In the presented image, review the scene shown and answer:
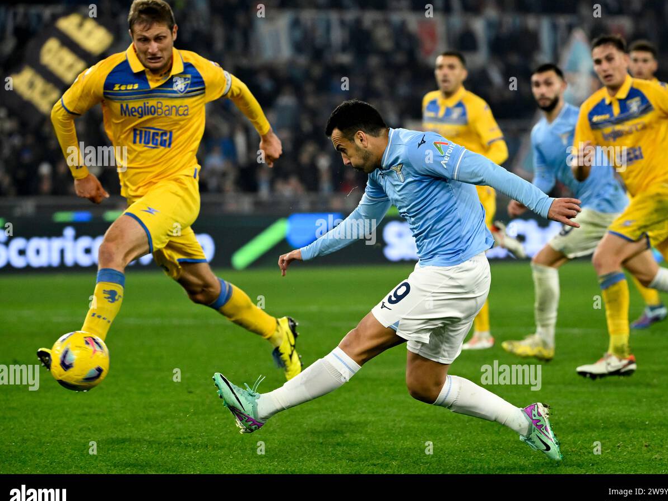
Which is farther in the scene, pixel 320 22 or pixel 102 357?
pixel 320 22

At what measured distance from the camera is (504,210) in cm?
1638

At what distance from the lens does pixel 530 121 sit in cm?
2183

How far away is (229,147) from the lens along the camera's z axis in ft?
64.5

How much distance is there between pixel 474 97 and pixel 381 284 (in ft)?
18.0

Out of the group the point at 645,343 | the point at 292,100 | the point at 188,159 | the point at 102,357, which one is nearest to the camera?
the point at 102,357

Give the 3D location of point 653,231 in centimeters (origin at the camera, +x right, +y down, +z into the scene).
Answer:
(241, -15, 742)

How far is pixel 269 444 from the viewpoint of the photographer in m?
5.38

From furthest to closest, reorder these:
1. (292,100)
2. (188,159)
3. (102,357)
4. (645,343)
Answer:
(292,100), (645,343), (188,159), (102,357)

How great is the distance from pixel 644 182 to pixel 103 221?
9652mm

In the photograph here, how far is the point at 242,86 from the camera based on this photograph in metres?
6.72

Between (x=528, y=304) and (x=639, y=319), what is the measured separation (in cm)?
190

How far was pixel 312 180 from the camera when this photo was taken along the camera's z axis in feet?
63.3

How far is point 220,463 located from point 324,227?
10.1 meters

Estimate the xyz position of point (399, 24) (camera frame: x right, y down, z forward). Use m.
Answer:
(1.52, -5.25, 22.98)

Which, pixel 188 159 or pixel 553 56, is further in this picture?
pixel 553 56

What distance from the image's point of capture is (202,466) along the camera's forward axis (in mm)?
4850

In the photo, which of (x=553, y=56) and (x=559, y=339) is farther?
(x=553, y=56)

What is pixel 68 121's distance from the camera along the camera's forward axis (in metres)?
6.33

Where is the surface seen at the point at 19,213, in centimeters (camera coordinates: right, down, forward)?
(-478, -57, 1509)

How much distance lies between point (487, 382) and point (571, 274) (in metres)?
8.82

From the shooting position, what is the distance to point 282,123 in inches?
796

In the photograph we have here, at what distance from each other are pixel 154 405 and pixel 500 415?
252 cm
